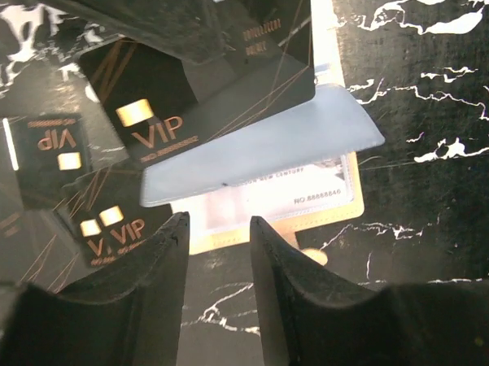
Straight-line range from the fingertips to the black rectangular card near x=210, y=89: 55 mm.
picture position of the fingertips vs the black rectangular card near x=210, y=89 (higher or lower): Lower.
